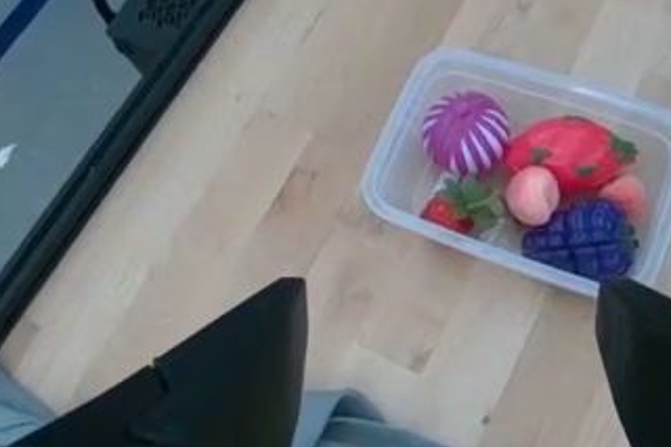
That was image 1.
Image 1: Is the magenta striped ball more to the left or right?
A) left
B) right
B
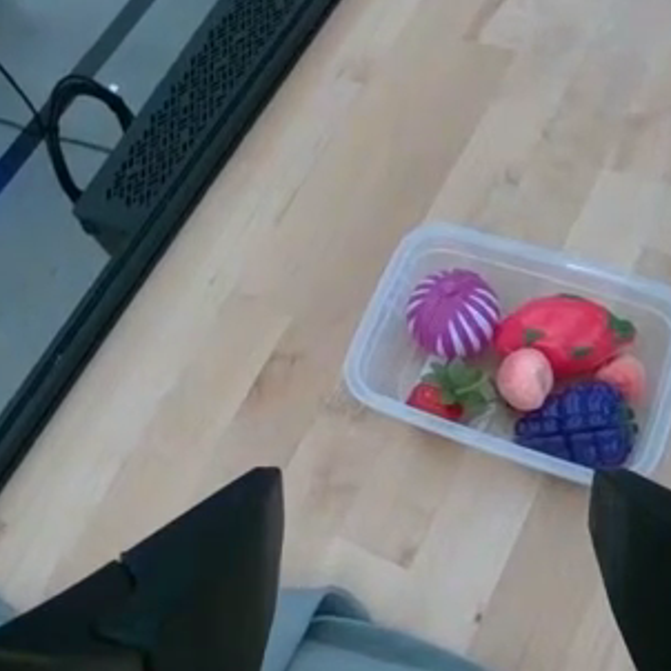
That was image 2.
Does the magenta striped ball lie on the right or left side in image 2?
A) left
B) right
B
